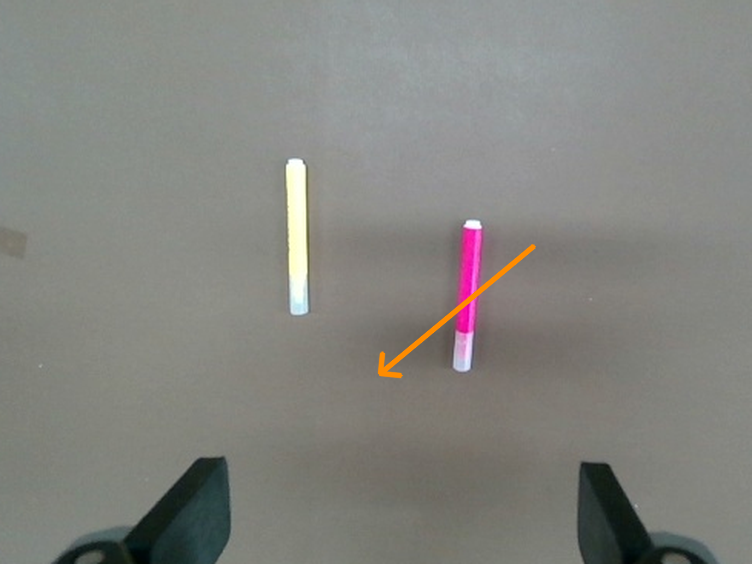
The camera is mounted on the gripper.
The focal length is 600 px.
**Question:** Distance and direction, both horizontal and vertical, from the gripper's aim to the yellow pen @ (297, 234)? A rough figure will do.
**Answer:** Left 11 cm, up 4 cm.

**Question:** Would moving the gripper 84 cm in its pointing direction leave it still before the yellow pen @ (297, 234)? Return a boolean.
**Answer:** False

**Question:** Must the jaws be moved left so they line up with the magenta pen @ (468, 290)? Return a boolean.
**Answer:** False

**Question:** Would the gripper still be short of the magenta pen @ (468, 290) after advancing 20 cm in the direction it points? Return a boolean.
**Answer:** True

